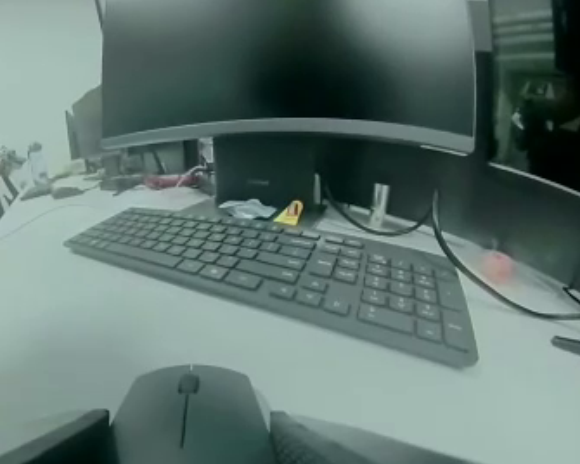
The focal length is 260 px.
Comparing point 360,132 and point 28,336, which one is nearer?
point 28,336

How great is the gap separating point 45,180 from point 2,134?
1.29 metres

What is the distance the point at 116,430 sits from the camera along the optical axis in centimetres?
6.9

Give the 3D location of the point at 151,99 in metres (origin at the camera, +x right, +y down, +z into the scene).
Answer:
(-0.195, -0.217, 0.357)

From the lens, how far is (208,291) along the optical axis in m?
0.20

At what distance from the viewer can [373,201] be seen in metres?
0.43

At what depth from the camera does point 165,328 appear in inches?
5.96

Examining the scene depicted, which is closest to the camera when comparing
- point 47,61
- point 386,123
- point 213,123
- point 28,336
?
point 28,336

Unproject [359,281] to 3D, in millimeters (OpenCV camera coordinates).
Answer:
(54, 36, 209)

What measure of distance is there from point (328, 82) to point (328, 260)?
0.20m

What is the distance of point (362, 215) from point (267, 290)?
0.31 meters

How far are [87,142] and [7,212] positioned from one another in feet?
2.60

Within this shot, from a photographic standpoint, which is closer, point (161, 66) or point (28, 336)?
point (28, 336)

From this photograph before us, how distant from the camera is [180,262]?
21.8 cm

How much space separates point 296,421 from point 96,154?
148.6cm

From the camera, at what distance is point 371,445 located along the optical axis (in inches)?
2.69

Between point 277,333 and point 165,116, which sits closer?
point 277,333

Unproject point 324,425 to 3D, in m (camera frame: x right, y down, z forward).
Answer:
(0.018, 0.069, 0.084)

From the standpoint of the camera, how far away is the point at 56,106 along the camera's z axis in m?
1.77

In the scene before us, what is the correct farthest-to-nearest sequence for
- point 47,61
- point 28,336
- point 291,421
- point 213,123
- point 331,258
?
point 47,61 → point 213,123 → point 331,258 → point 28,336 → point 291,421

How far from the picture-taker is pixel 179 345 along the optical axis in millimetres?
139

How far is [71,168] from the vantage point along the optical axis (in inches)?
60.94

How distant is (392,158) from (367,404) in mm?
363
